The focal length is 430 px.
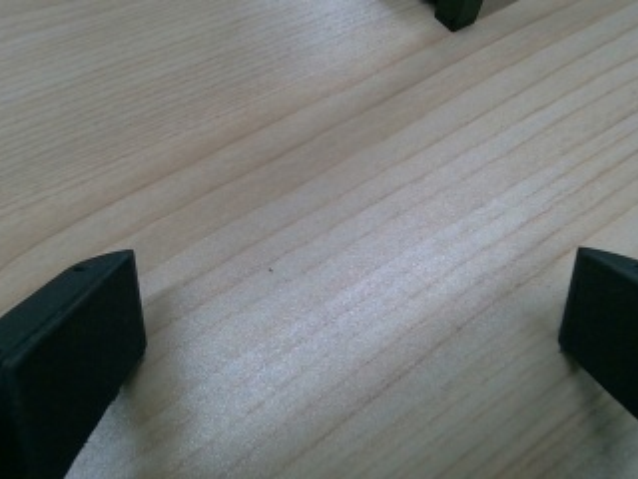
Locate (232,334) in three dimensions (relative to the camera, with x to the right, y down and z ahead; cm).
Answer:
(-1.9, 2.1, 9.4)

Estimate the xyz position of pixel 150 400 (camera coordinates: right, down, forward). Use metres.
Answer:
(-0.032, 0.031, 0.082)

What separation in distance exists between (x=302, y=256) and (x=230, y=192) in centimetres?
2.5

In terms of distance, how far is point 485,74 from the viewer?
0.432 ft

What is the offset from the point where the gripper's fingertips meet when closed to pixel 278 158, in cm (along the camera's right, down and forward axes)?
(-1.7, -2.9, 0.1)

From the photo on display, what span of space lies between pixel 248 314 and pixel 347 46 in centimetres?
8.7

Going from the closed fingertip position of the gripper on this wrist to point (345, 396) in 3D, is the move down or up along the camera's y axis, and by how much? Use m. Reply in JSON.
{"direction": "down", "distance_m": 0.025}

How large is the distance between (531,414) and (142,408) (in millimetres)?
78

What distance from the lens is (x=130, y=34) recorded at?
0.433 ft

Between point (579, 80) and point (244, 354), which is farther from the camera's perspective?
point (579, 80)

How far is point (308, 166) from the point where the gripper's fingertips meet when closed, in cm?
2.8

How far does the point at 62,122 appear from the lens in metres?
0.115

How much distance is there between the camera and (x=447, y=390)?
3.60 inches

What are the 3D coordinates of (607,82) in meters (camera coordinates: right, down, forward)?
(0.086, -0.047, 0.131)

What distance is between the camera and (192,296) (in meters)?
0.096

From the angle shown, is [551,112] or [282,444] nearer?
[282,444]

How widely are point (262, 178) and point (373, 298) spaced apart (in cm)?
4.1

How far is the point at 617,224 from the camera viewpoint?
0.110m

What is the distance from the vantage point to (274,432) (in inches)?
3.43

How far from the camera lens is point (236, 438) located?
8.6cm

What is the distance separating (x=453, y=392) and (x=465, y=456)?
0.012 metres

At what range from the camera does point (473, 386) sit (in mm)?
92

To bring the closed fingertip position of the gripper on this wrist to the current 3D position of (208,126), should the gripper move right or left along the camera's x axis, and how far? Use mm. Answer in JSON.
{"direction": "left", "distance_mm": 36}
